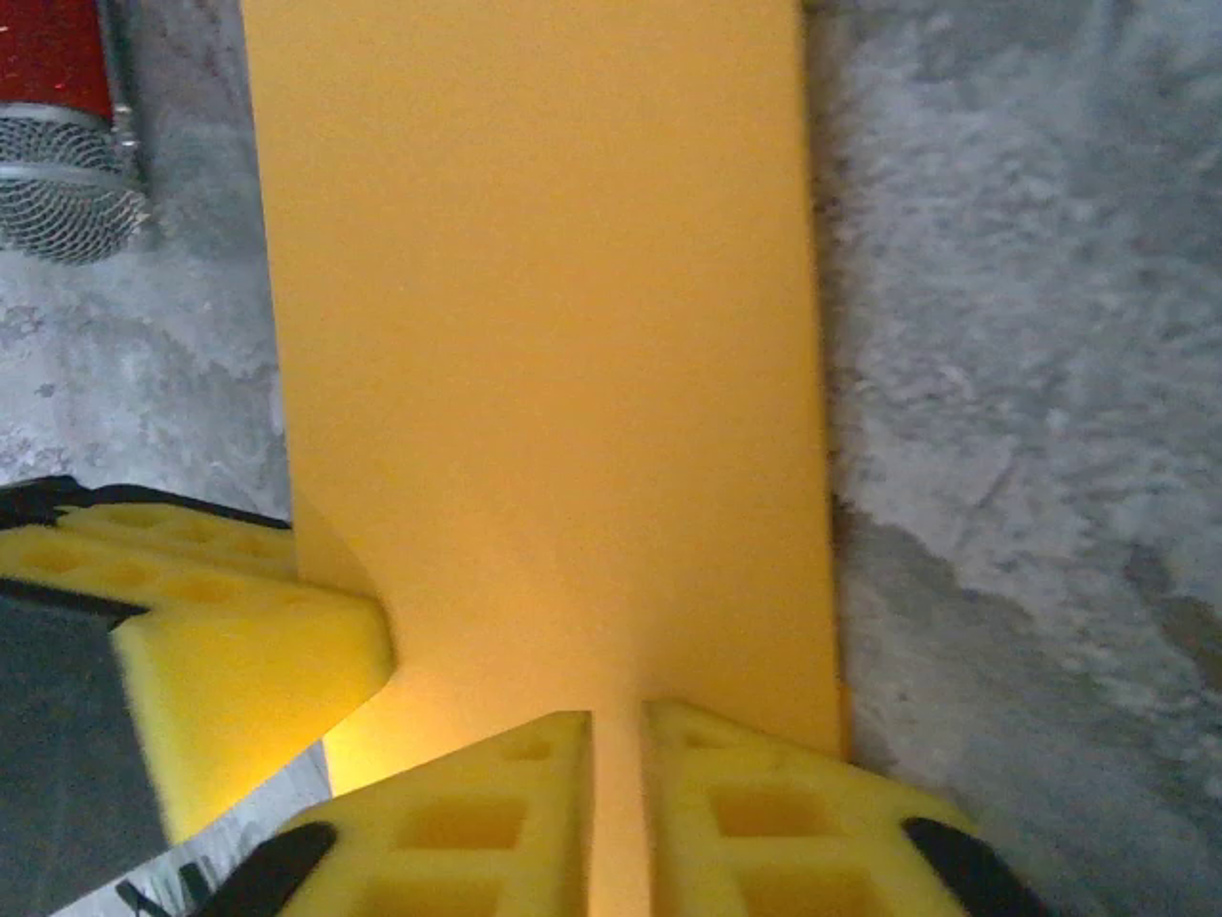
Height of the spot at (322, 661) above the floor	2.6 cm.
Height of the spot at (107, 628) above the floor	5.3 cm.
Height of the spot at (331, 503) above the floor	1.5 cm.
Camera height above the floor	6.2 cm.
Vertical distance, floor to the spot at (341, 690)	2.3 cm.
